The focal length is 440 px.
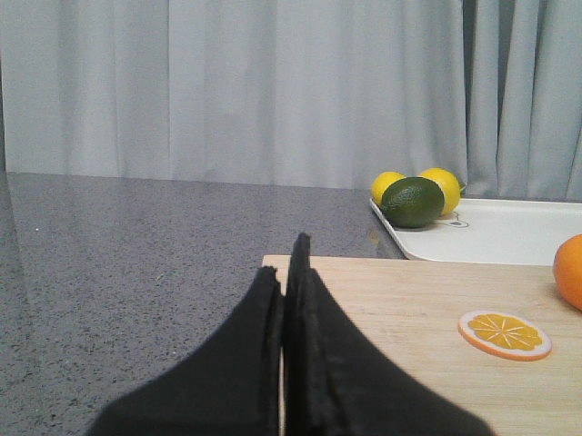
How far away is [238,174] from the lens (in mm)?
787

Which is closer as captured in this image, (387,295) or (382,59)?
(387,295)

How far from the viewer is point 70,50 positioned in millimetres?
734

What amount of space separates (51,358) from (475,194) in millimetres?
709

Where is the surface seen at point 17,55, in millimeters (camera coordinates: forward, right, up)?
(730, -445, 231)

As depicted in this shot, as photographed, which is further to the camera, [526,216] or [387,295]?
[526,216]

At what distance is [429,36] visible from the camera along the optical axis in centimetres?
72.5

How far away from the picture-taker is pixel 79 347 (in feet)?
0.982

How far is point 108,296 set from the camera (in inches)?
14.53

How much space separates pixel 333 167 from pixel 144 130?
0.332m

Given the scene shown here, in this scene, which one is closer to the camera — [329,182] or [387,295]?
[387,295]

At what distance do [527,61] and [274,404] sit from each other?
0.815m

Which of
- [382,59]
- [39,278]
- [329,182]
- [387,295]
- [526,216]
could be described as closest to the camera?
[387,295]

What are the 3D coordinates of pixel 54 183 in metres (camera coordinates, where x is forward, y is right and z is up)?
(0.745, -0.394, 0.025)

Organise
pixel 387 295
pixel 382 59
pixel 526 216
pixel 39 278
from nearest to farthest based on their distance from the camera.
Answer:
1. pixel 387 295
2. pixel 39 278
3. pixel 526 216
4. pixel 382 59

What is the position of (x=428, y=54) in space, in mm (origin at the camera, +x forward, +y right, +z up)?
(733, 224, 234)

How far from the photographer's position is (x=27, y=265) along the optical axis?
16.62 inches

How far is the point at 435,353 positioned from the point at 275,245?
0.246 m

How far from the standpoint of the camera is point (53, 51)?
0.732 m

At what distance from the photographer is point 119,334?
31.6cm

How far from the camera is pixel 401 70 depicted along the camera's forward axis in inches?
29.15

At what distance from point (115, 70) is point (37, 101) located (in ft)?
0.476

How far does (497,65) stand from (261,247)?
0.528 metres
